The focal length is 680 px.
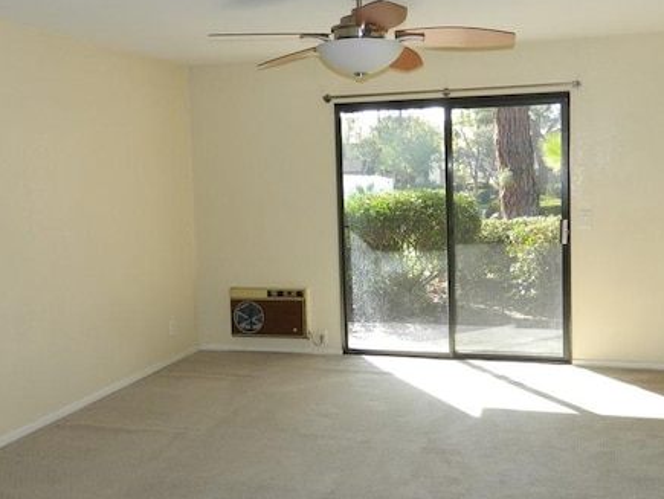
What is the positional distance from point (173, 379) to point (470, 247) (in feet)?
7.65

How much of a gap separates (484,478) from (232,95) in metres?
3.57

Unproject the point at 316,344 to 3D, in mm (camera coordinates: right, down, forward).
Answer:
(-115, 748, 5459)

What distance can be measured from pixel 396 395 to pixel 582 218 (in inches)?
70.7

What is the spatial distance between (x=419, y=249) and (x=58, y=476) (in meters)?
2.82

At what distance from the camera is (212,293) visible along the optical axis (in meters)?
5.70

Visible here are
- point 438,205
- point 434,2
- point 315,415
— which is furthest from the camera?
point 438,205

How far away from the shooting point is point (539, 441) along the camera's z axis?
3.50m

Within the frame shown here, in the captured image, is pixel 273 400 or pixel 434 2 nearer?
pixel 434 2

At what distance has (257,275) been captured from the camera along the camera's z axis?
18.2ft

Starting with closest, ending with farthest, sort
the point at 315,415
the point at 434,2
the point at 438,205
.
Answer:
the point at 434,2 → the point at 315,415 → the point at 438,205

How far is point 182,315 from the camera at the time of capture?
553 cm

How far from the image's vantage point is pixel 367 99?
201 inches

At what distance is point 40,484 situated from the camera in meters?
3.35

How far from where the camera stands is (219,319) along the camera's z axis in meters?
5.70

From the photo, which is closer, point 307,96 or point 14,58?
point 14,58

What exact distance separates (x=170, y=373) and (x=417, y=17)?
3059 millimetres

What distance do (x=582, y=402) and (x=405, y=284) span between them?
164 centimetres

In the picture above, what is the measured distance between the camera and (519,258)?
15.9 ft

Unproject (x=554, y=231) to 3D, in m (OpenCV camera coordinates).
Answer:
(1.59, -0.13, 4.76)

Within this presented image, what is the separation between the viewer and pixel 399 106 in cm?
504

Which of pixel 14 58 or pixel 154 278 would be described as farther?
pixel 154 278

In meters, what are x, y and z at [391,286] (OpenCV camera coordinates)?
(0.46, 0.28, 5.24)
